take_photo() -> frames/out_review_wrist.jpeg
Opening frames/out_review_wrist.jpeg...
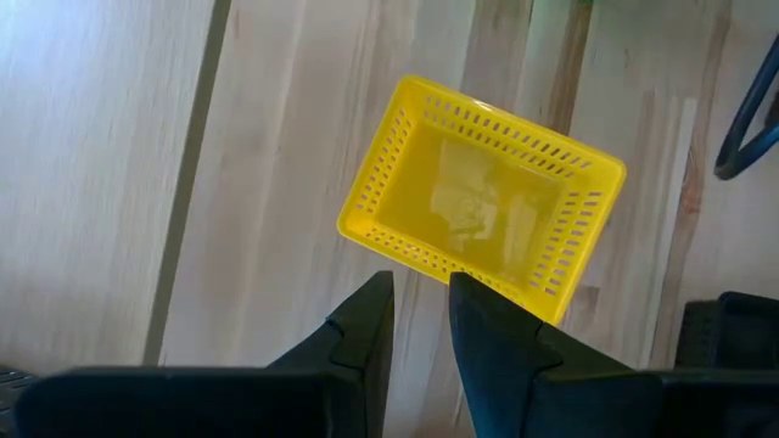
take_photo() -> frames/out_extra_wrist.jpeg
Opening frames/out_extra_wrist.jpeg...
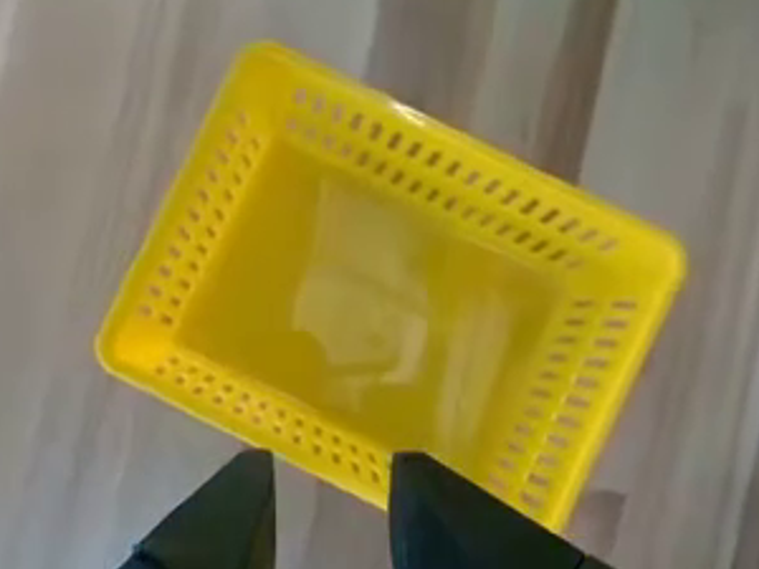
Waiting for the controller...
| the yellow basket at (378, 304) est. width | 6.1 inches |
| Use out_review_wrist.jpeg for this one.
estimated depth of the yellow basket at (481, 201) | 11.9 inches |
